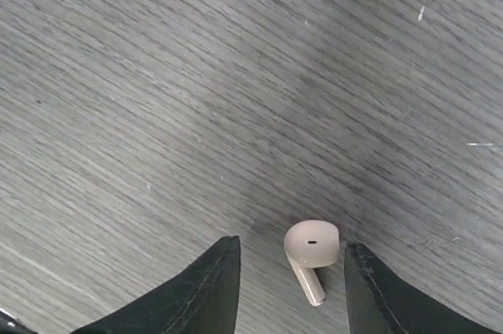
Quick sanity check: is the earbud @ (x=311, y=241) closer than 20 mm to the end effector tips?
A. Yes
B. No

A

